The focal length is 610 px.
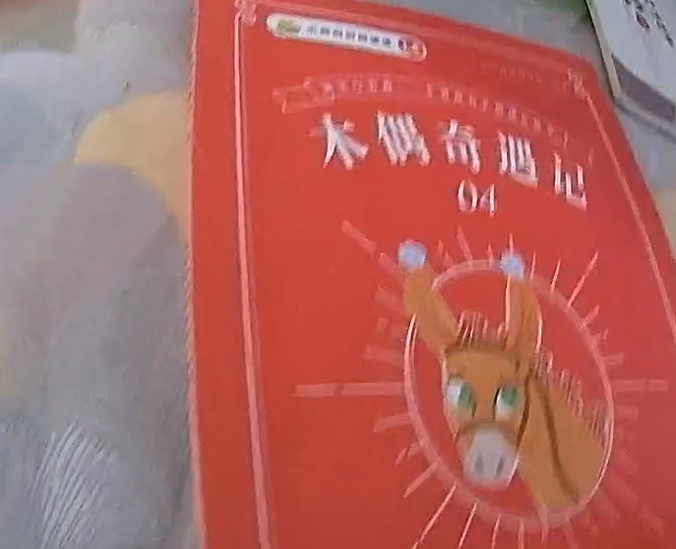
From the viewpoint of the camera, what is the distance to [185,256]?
136 millimetres

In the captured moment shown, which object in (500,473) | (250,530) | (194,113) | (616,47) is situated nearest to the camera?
(250,530)

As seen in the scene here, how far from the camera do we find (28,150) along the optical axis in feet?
0.455

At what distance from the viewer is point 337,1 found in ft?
0.645

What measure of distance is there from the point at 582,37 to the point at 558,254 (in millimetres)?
137

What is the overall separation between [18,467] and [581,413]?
0.133 m

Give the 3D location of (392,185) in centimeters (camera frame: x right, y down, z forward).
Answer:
(1.4, -2.4, 16.1)

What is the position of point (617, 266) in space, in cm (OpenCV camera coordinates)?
(8.6, -0.6, 17.4)

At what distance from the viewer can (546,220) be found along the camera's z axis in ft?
0.566

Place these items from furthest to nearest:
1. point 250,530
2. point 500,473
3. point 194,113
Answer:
point 194,113 → point 500,473 → point 250,530

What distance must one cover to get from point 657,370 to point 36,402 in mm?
164

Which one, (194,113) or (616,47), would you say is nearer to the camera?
(194,113)

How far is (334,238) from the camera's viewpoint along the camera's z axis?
147mm

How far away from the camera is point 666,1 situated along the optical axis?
1.027ft

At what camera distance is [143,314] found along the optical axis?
12.6cm

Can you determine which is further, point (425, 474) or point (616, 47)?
point (616, 47)

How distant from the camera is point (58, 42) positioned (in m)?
0.159

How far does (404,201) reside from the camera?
159 mm

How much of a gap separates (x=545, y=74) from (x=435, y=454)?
15.6cm

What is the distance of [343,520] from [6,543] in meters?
0.069

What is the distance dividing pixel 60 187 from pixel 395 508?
10.8 centimetres

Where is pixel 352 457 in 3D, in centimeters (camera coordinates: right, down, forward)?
(0.3, 3.8, 12.2)
